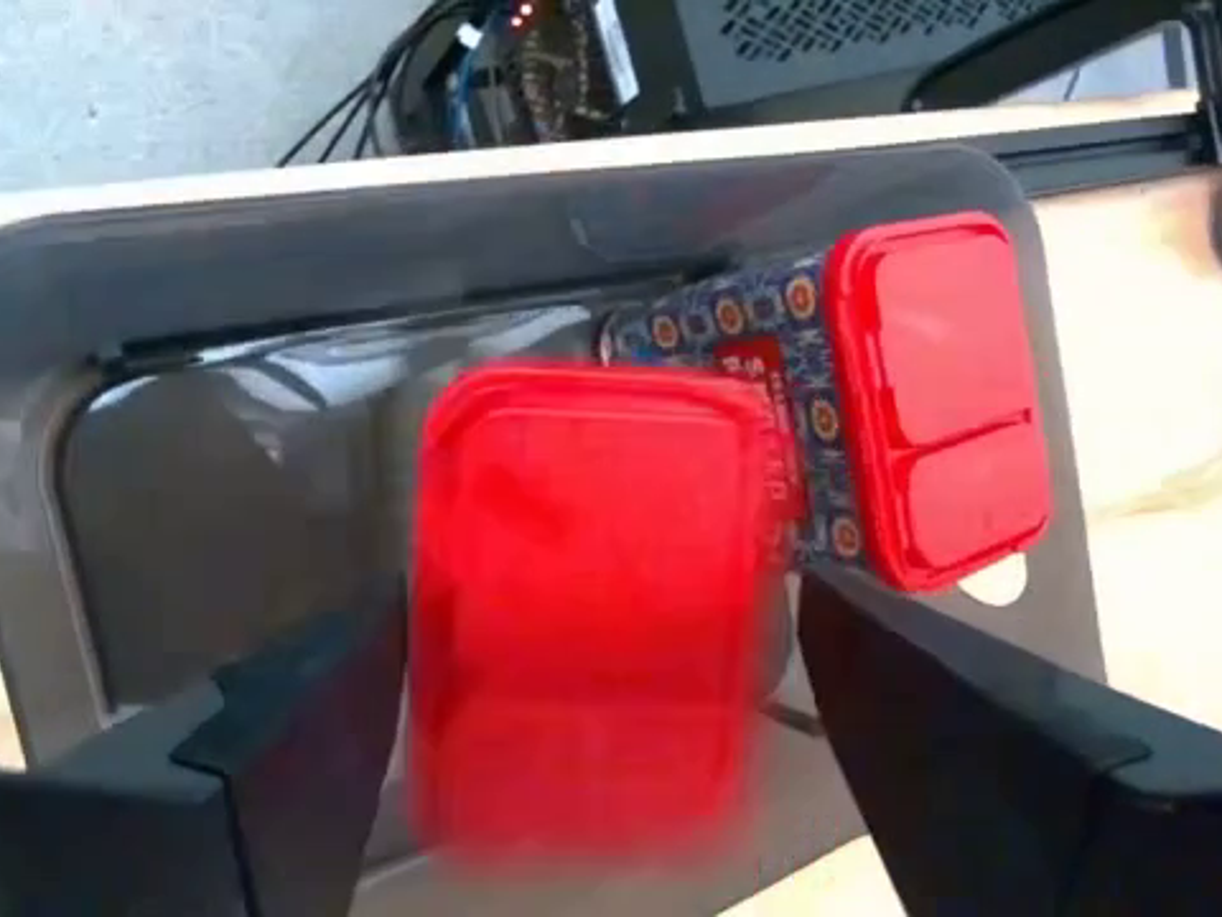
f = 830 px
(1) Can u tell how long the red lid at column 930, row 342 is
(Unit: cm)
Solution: It comes to about 6.3 cm.
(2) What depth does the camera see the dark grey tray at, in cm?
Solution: Its depth is about 16.8 cm.
